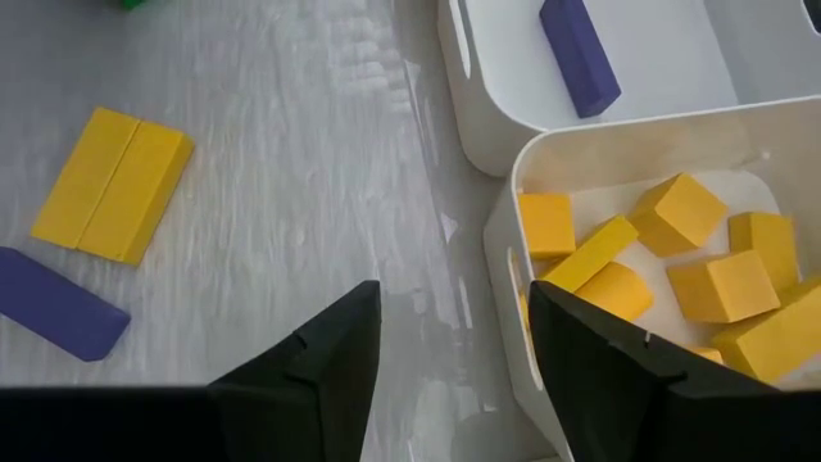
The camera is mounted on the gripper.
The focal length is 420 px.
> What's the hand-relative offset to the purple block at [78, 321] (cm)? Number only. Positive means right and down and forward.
[-17.5, 5.9, 8.0]
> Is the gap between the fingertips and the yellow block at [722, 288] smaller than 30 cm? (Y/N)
Y
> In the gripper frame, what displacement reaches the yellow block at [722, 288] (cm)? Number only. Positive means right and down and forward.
[14.5, 4.1, 8.4]
